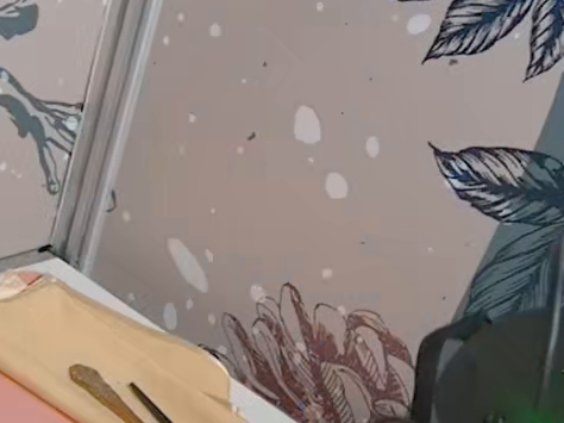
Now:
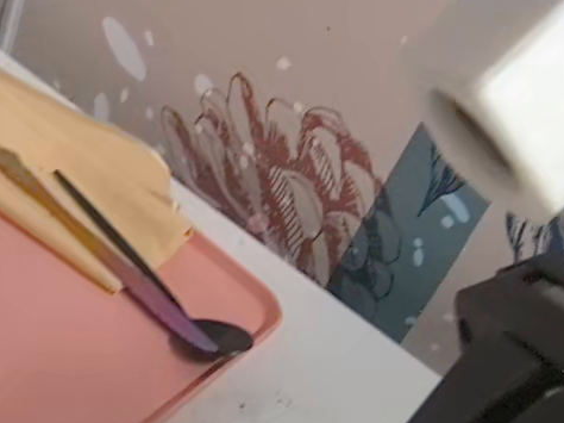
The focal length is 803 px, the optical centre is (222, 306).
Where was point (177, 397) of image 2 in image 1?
out of view
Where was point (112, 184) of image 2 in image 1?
[179, 392]
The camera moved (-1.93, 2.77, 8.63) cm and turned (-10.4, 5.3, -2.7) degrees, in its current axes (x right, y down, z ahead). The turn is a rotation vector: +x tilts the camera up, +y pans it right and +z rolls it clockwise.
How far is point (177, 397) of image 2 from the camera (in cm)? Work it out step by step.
In image 1: out of view, so can't triangulate
Depth by eye ≈ 49.9 cm
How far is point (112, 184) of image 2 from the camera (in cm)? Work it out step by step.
In image 1: (179, 392)
Lens distortion: small, but non-square pixels can throw off triangulation
Depth by eye ≈ 62.4 cm
